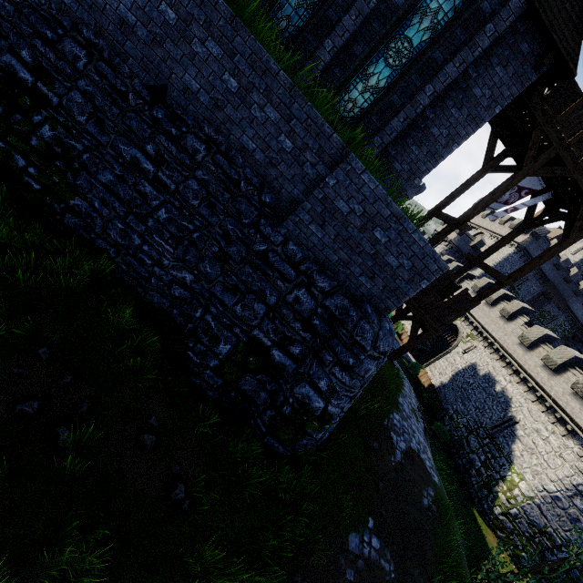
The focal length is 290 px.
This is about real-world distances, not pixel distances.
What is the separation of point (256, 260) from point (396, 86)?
7.18 meters

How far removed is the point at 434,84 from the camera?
8.73m

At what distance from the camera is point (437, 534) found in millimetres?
9383

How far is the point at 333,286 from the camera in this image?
709 cm

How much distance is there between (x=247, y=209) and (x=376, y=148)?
5.66 meters

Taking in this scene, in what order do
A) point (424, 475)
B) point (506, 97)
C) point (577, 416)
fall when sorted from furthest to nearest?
point (577, 416) > point (424, 475) > point (506, 97)

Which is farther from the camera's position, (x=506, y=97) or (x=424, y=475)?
(x=424, y=475)

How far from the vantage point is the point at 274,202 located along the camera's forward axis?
650 cm

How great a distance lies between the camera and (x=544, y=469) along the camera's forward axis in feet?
62.3

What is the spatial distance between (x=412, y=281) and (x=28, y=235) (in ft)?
26.8

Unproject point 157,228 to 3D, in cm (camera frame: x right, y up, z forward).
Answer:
(-302, 143, 656)

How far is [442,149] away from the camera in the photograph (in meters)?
9.80

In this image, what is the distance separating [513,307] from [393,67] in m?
27.7

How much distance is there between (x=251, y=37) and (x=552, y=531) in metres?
28.4

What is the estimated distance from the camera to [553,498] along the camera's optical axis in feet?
59.2

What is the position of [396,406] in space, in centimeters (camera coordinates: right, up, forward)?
(435, -476, 1205)

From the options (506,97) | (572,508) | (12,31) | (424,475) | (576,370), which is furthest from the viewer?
(576,370)

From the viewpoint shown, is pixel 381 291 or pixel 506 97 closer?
pixel 381 291

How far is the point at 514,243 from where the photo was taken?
44281 mm

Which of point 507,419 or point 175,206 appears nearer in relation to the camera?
point 175,206

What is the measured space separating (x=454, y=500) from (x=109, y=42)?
84.3 ft

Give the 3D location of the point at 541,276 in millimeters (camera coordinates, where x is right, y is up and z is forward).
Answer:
(38441, 2311, 44812)

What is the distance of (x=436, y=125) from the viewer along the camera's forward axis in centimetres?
952
